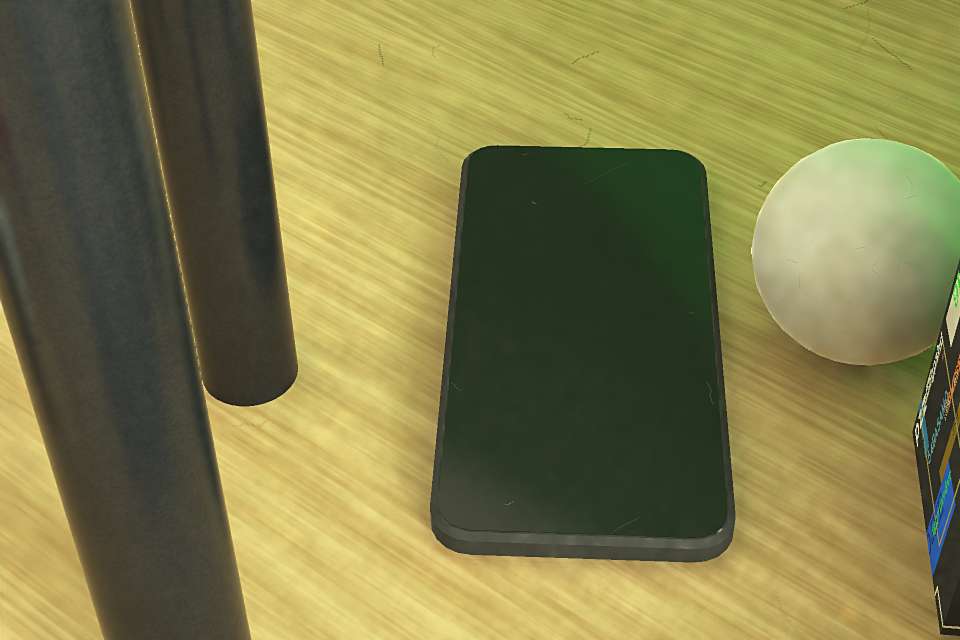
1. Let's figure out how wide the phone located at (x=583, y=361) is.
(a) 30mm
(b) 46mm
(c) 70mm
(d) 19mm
c
